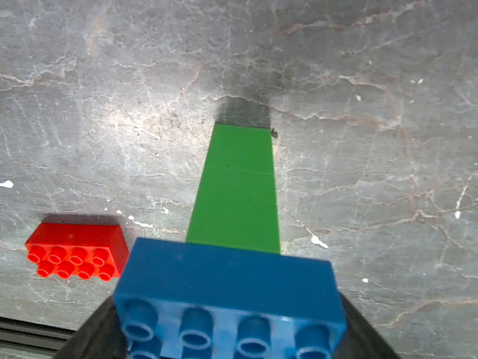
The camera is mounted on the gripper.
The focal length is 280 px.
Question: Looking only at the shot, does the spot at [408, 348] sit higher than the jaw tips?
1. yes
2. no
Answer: 2

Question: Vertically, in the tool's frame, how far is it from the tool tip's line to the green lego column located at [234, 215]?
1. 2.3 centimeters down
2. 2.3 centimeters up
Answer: 2

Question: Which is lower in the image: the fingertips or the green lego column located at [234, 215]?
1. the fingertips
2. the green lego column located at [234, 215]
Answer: 1

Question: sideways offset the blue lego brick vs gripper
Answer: 0.4 centimeters to the right

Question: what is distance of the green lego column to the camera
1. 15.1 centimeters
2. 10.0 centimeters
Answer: 2

